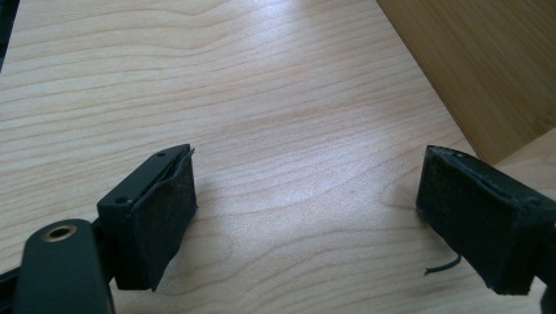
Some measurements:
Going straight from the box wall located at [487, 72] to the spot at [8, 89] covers 192 millimeters.
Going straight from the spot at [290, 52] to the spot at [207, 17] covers 49 millimeters.
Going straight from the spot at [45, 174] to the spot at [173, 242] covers 71 millimeters.
